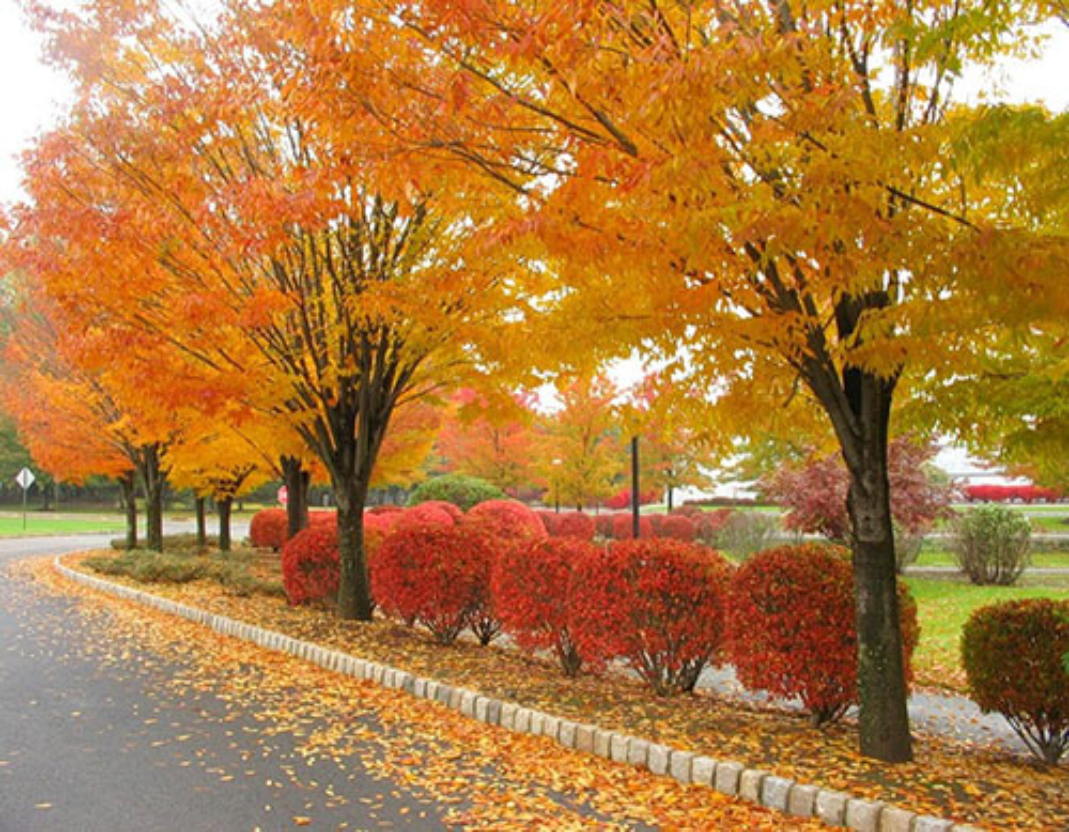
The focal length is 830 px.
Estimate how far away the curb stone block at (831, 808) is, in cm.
428.1
